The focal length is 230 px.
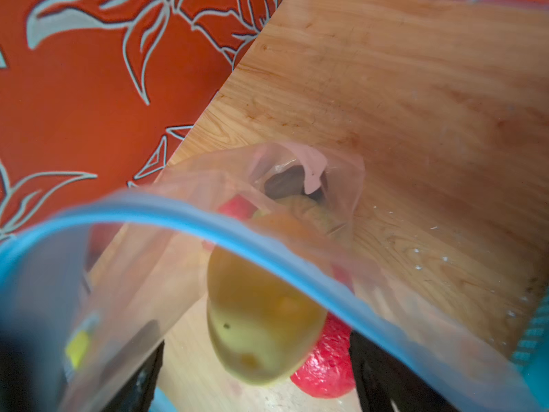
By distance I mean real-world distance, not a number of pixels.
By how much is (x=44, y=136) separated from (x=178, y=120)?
231 millimetres

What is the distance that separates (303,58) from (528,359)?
451mm

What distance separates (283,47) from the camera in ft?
1.44

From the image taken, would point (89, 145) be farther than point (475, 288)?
Yes

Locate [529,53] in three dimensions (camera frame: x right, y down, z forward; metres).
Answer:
(0.311, -0.175, 0.305)

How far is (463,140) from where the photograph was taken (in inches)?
11.84

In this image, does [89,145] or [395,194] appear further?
[89,145]

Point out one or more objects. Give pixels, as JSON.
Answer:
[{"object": "blue zipper", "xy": [184, 217]}, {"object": "yellow potato", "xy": [255, 321]}]

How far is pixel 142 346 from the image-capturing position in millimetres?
75

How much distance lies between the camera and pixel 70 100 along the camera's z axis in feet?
1.09

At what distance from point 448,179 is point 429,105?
0.331 ft

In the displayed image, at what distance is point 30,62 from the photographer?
0.28m

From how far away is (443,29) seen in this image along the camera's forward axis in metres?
0.35

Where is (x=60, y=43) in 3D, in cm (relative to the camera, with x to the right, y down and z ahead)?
(-30.1, -21.4, 29.3)

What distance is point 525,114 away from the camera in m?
0.29

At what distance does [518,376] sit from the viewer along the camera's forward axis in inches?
8.82

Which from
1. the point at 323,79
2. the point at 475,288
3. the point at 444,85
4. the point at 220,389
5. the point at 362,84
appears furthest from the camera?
the point at 323,79

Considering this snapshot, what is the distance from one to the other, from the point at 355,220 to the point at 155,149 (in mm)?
424
